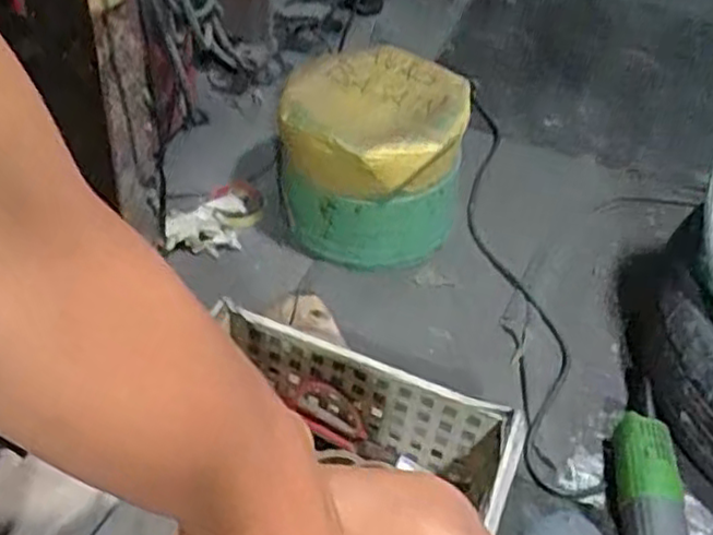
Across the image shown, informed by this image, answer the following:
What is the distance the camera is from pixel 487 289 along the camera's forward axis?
1033mm

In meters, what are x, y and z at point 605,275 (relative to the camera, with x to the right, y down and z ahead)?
(0.332, 0.011, 1.024)

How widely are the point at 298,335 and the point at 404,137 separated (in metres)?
0.346

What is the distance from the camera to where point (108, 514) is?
0.388 metres

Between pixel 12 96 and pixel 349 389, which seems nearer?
pixel 12 96

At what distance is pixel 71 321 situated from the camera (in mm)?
230

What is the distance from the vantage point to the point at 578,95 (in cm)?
150.4

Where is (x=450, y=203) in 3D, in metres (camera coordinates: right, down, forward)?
(0.131, -0.089, 1.071)

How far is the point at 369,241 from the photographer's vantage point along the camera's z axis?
3.394 feet

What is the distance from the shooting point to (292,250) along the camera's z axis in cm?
108.6

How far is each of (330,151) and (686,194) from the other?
64.6 centimetres

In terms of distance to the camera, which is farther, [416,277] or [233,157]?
[233,157]

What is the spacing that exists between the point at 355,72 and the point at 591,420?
21.76 inches

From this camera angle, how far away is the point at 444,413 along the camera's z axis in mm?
763

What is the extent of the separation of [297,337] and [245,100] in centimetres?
62.7

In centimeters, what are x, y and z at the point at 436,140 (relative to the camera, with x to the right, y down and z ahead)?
(10.1, -16.1, 96.6)

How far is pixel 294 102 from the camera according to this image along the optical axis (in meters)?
0.991

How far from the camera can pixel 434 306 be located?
1031 mm

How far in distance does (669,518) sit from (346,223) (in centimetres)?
51.8

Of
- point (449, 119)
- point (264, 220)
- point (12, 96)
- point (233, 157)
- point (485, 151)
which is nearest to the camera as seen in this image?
point (12, 96)

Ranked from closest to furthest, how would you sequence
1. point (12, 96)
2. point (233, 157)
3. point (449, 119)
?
1. point (12, 96)
2. point (449, 119)
3. point (233, 157)

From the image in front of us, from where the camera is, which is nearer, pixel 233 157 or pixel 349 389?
pixel 349 389

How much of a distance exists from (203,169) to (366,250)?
335 millimetres
